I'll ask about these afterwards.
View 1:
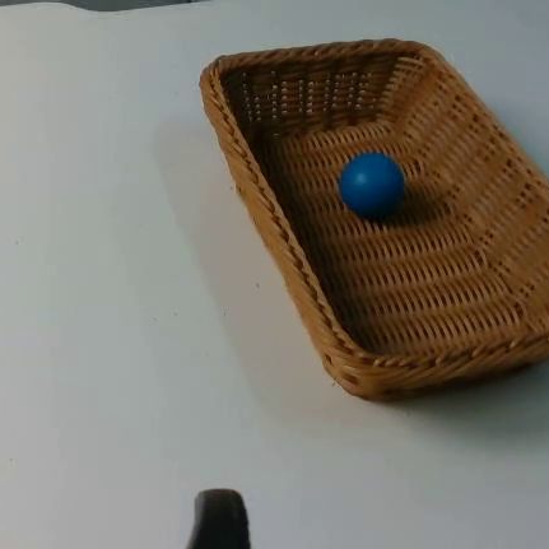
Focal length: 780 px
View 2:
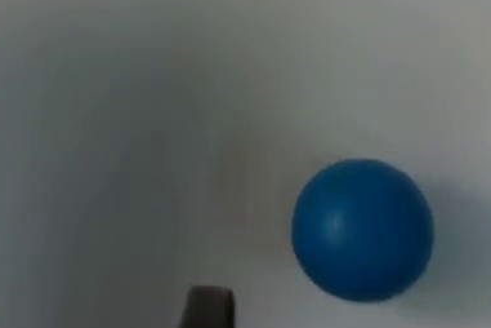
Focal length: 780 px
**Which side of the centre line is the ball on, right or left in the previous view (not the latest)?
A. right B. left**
A. right

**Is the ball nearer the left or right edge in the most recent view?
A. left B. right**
B. right

